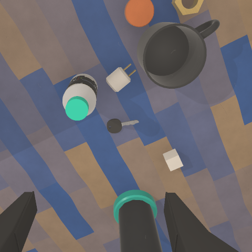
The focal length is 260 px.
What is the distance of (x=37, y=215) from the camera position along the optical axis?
0.54m

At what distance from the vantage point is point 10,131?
464 millimetres

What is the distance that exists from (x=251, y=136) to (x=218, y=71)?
0.15 meters

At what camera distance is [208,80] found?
45.5 centimetres

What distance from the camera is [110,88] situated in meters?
0.45

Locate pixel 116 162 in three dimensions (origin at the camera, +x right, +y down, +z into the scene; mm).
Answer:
(-18, 70, 505)

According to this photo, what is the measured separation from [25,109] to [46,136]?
6.1 cm

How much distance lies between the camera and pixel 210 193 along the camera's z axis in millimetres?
552

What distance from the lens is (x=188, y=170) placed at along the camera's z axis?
52.5cm

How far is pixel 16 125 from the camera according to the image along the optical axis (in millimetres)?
461

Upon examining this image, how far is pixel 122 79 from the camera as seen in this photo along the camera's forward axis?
420 mm

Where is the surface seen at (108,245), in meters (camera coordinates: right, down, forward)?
(-0.039, 0.272, 0.590)

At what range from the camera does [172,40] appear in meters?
0.42

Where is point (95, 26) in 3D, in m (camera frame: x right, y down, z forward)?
(-0.048, -0.157, 0.406)

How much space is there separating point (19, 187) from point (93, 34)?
33.1 centimetres
